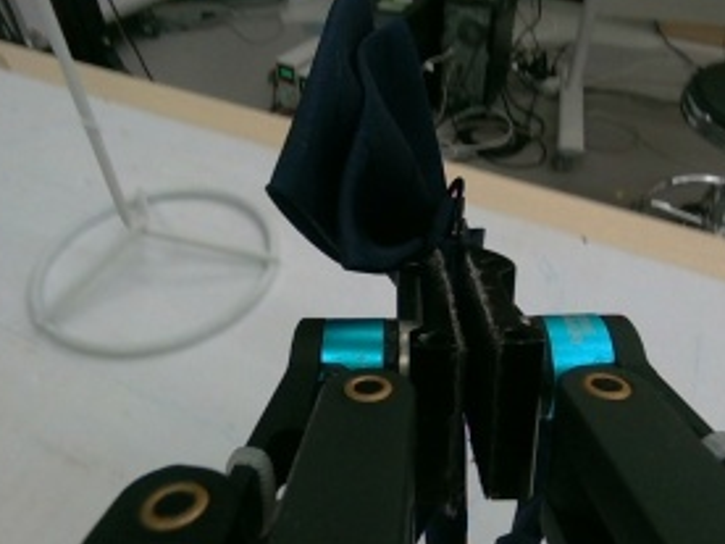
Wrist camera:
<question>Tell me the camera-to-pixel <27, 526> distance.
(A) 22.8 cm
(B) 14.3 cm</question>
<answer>A</answer>
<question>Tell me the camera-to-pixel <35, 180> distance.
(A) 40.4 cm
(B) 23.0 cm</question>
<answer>A</answer>
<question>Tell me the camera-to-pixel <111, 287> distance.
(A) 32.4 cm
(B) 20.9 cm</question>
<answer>A</answer>
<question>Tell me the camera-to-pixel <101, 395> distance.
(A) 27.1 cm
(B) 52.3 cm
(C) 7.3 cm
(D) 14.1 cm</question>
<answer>A</answer>
